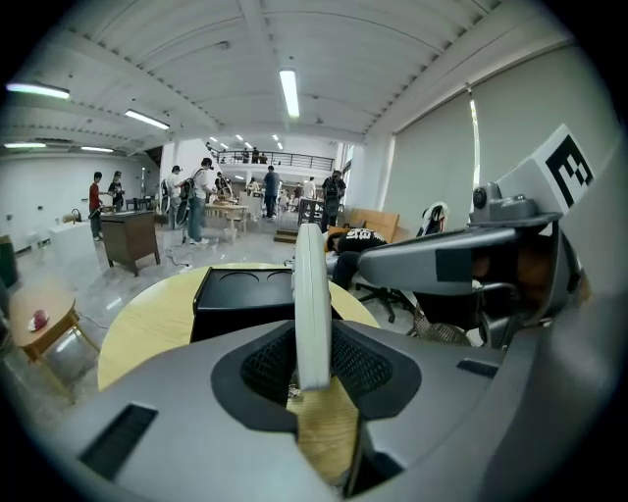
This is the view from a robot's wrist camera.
What distance separates the surface at (305,153) from the camera, in metres?
roughly 4.45 meters

Estimate the camera's range to the surface at (213,225). (in metres)
roughly 3.63 meters

What's the as-the-crow-flies distance from the surface at (355,307) to the surface at (305,153), in metres?
roughly 5.31 meters

Estimate depth: the surface at (307,253). (in metres)
roughly 0.10 meters

Distance of the surface at (213,225) relative to the surface at (272,171), in metres?
roughly 2.31 meters

Any idea how far the surface at (313,271) is from the surface at (351,199), in metres?
roughly 4.54 meters

